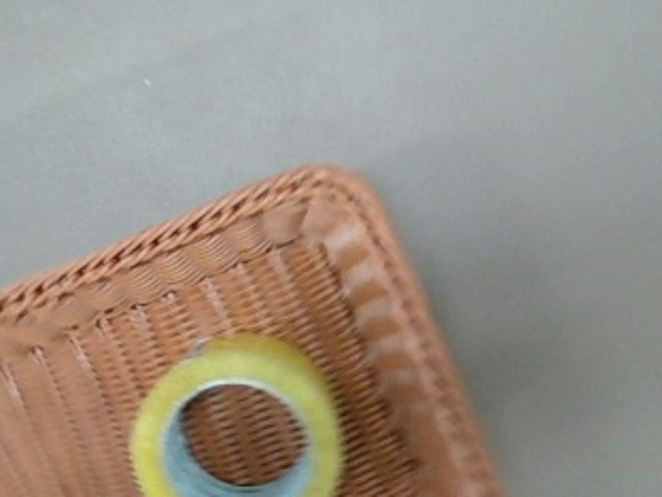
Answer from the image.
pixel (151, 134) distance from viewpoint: 46cm
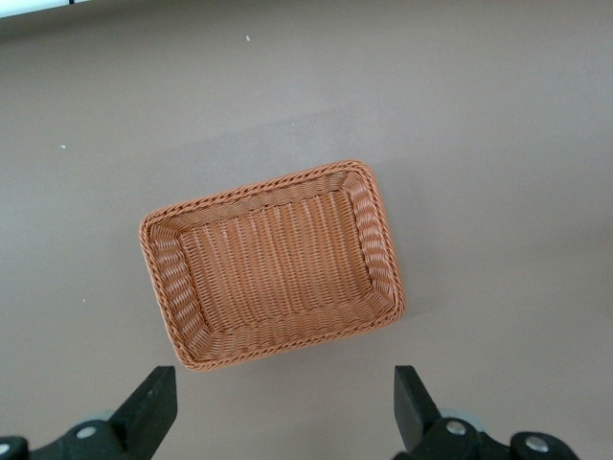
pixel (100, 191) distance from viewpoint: 57cm
